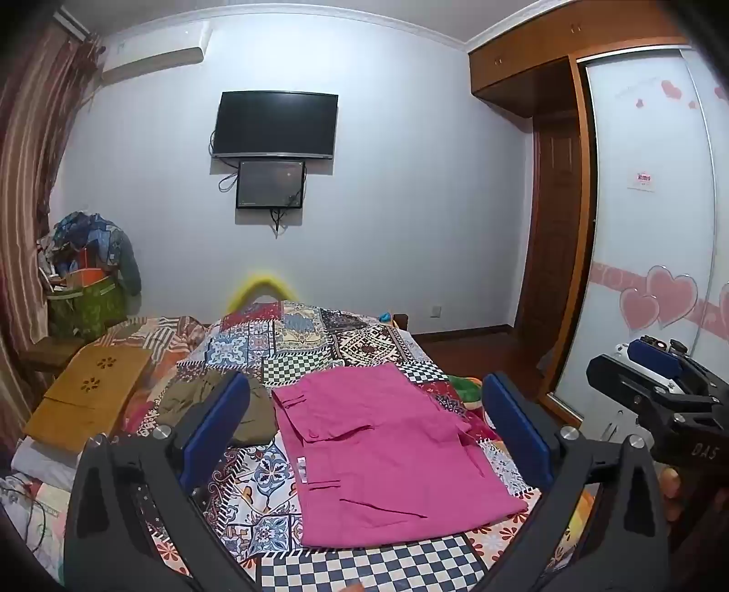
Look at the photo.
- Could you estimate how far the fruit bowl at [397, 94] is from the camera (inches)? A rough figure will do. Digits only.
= no fruit bowl in view
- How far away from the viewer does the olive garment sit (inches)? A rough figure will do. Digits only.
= 20
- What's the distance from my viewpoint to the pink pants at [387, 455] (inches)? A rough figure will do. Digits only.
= 16
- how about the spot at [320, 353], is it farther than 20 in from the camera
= yes
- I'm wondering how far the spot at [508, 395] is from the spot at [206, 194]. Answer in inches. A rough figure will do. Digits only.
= 69
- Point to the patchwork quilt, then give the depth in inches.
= [292, 332], 33 in
